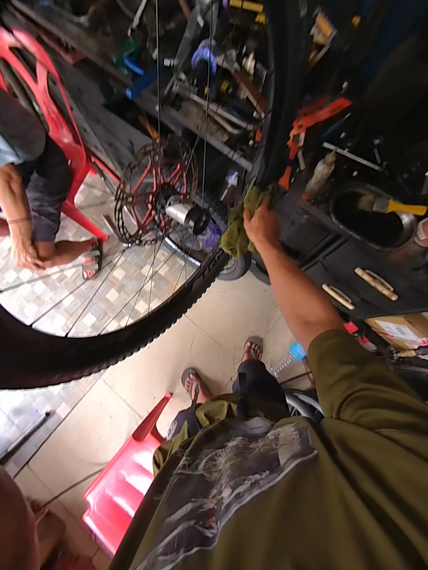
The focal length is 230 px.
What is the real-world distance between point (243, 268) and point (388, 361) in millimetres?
743

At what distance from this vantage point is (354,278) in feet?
2.577

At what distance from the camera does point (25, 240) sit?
947 millimetres

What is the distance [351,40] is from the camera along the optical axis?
60.5 centimetres

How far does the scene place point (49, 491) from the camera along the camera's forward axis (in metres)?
1.224

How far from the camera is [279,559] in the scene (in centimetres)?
16.0

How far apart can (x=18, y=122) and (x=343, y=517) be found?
1.285 metres

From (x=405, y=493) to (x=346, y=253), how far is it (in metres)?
0.678

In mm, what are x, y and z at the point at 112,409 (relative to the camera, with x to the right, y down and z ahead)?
(-582, 713, 1313)

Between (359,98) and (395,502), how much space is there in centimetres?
89.2

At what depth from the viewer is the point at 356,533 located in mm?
155

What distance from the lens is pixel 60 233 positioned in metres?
1.525

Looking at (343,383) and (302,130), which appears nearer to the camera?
(343,383)

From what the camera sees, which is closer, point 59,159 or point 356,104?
point 356,104

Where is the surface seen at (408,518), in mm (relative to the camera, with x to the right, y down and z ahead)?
(129, 155, 151)

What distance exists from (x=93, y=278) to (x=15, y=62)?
102.6cm

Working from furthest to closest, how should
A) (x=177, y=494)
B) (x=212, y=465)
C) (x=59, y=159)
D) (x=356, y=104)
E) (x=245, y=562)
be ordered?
(x=59, y=159), (x=356, y=104), (x=212, y=465), (x=177, y=494), (x=245, y=562)

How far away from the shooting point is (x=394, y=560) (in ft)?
0.457

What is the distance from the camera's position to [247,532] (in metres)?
0.184

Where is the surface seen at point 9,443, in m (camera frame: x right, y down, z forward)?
(-1.130, 0.881, 1.267)

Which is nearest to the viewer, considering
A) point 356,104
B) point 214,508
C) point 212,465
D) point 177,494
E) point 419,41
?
point 214,508

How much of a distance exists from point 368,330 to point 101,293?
151.4cm

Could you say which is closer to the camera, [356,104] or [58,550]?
[356,104]
